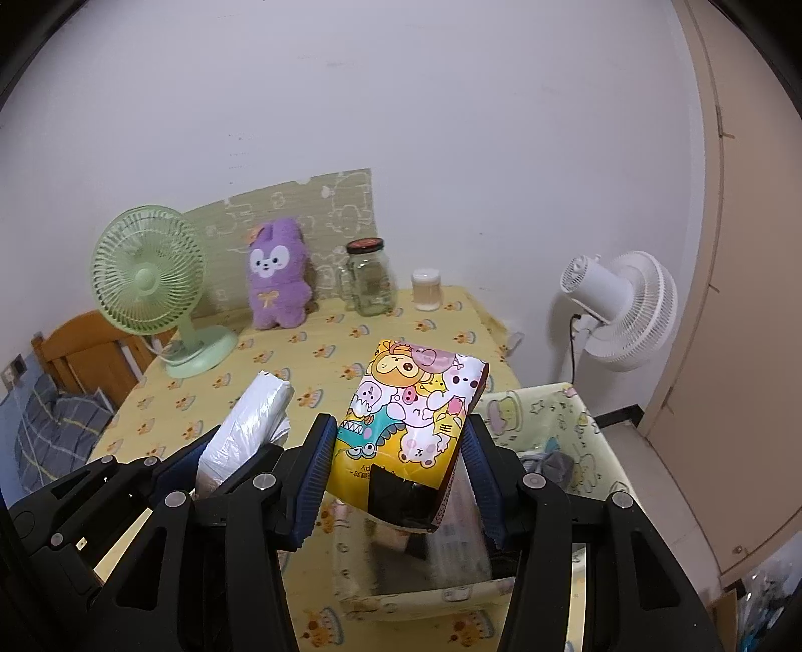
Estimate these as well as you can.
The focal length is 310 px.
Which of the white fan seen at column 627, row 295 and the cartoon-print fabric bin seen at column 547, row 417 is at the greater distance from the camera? The white fan.
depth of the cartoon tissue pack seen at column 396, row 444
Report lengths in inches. 4.3 in.
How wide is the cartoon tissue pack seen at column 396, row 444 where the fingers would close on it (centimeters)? 4.5 cm.
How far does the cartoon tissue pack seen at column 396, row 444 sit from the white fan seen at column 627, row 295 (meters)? 0.661 m.
